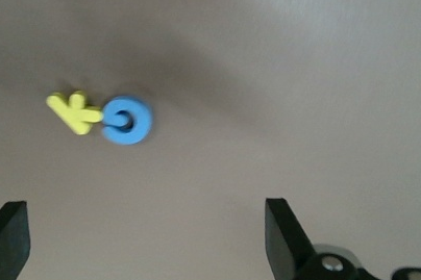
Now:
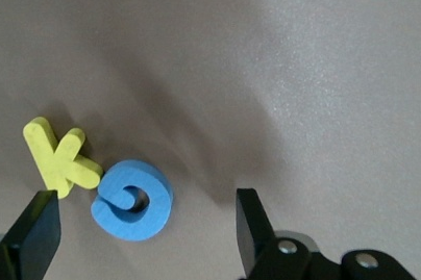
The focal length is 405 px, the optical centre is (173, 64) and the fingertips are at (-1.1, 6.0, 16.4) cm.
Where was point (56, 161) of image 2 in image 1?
[72, 112]
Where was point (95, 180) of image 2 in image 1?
[100, 115]
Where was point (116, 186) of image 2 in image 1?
[111, 114]
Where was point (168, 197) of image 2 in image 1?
[142, 109]
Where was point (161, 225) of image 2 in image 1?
[147, 129]
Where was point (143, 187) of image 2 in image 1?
[127, 109]
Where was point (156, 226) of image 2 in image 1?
[144, 130]
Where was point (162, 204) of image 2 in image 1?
[139, 114]
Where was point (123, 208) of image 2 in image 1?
[120, 126]
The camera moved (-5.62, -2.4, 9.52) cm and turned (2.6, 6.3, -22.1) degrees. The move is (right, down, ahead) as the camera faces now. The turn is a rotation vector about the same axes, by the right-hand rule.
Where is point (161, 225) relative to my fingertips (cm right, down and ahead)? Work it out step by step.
In image 1: (147, 129)
Lens distortion: small
With the camera's turn undone = (147, 129) rotated by (-2.6, -6.3, 22.1) degrees = (76, 125)
Shift in y = 125 - 225 = -100 px
Pixels from centre = 125 - 64 = 61 px
Depth = (focal length · move down - pixels from centre · move ahead) / shift = (405 · (-2.4) - 61 · 9.52) / (-100) = (-972 - 580.72) / (-100) = -1552.72 / (-100) = 15.5 cm
Right of the camera = (x - centre x) · depth / focal length = (161 - 173) · 15.5 / 405 = -0.5 cm
Down from the camera = (y - centre y) · depth / focal length = (225 - 64) · 15.5 / 405 = 6.2 cm
From the fingertips = (right, down, depth) - fingertips = (-0.5, 6.2, 15.5) - (-1.1, 6.0, 16.4) = (0.6, 0.2, -0.9) cm
If I closed now, would that point be between the fingertips? yes
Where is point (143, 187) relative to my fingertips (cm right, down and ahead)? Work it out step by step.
In image 1: (127, 109)
Lens distortion: small
With the camera's turn undone = (127, 109) rotated by (-2.6, -6.3, 22.1) degrees = (64, 99)
Shift in y = 99 - 187 = -88 px
Pixels from centre = 99 - 64 = 35 px
Depth = (focal length · move down - pixels from centre · move ahead) / shift = (405 · (-2.4) - 35 · 9.52) / (-88) = (-972 - 333.2) / (-88) = -1305.2 / (-88) = 14.8 cm
Right of the camera = (x - centre x) · depth / focal length = (143 - 173) · 14.8 / 405 = -1.1 cm
Down from the camera = (y - centre y) · depth / focal length = (187 - 64) · 14.8 / 405 = 4.5 cm
From the fingertips = (right, down, depth) - fingertips = (-1.1, 4.5, 14.8) - (-1.1, 6.0, 16.4) = (0.0, -1.5, -1.6) cm
If I closed now, would that point be between the fingertips? maybe
